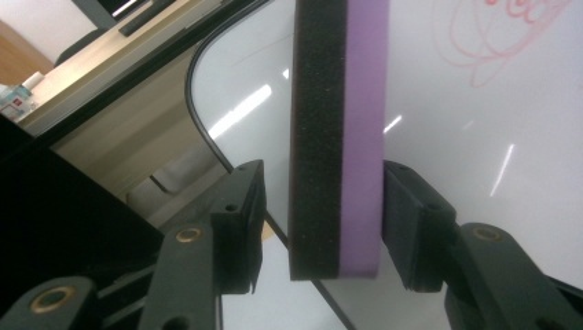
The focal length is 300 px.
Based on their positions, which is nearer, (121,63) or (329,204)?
(329,204)

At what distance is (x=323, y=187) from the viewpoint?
9.0 cm

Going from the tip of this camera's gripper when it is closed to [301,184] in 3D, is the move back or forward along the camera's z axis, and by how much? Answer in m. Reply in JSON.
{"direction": "back", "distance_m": 0.023}

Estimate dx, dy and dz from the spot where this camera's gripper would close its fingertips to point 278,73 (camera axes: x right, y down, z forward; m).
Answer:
(-0.016, -0.049, 0.027)

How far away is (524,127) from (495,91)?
2.3cm

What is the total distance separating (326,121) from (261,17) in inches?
3.08

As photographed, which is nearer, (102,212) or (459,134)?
(459,134)

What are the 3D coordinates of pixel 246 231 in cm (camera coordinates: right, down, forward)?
(-1.1, 1.7, 7.5)

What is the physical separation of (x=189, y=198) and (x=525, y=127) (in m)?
1.653

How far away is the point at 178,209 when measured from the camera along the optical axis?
1618mm

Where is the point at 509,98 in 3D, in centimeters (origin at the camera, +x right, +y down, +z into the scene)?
(10.7, -3.2, 14.4)

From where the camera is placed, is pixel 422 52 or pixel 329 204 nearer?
pixel 329 204

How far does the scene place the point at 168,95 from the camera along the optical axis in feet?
4.054

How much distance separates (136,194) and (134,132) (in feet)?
2.376

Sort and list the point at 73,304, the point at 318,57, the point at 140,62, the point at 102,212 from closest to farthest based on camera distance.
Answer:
the point at 73,304, the point at 318,57, the point at 140,62, the point at 102,212

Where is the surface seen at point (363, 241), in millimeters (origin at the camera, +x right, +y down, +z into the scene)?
(22, 24, 91)

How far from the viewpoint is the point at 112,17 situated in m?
1.294

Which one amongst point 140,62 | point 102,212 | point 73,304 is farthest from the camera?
point 102,212

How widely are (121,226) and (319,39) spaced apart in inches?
49.74

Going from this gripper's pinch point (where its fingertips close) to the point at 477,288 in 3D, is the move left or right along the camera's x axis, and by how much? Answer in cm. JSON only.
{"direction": "right", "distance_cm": 2.4}

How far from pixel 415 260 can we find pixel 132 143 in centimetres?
141.0

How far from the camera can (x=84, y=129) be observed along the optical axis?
1.165m

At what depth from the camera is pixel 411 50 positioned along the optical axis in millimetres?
142

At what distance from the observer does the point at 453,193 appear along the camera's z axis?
0.472ft

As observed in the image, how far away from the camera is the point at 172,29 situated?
107.8 cm

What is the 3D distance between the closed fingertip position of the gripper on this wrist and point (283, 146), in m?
0.034

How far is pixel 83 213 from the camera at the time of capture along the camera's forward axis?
103.3 cm
